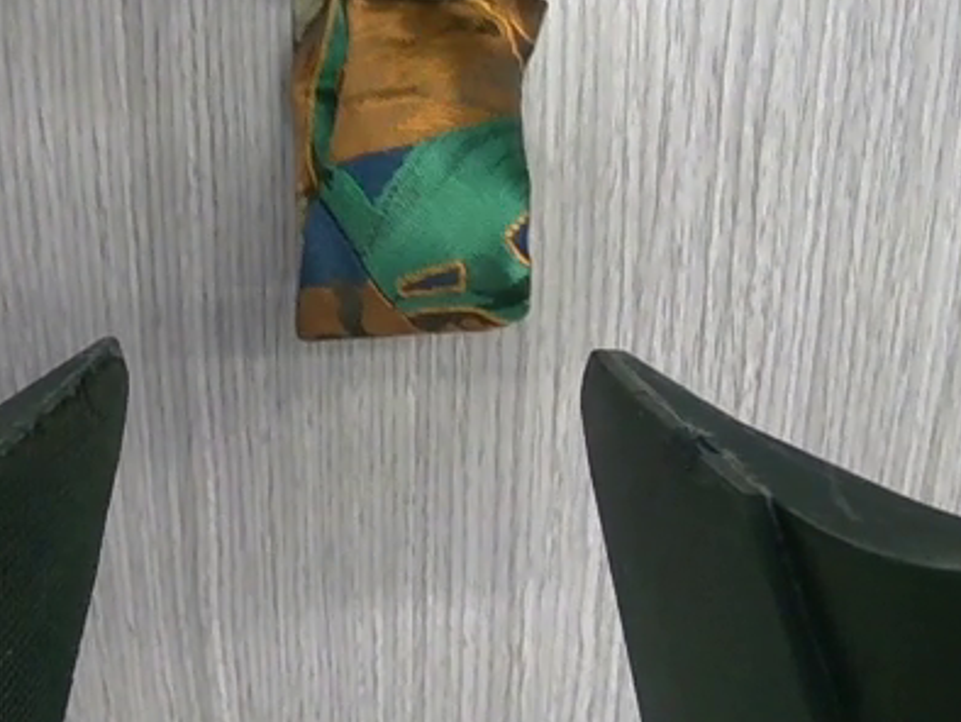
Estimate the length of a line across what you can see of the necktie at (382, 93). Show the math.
Actual size ≈ 3.7 cm
Endpoints: (293, 93), (520, 93)
Apparent size = 520 - 293 = 227 px
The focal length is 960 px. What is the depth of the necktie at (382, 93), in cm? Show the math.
Distance from the camera = focal length × actual size / apparent size = 960 × 3.7 / 227 = 15.6 cm
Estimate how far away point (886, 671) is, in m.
0.07
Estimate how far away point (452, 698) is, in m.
0.20
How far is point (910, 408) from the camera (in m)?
0.20
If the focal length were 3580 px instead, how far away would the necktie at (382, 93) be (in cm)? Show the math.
Distance from the camera = focal length × actual size / apparent size = 3580 × 3.7 / 227 = 58.4 cm
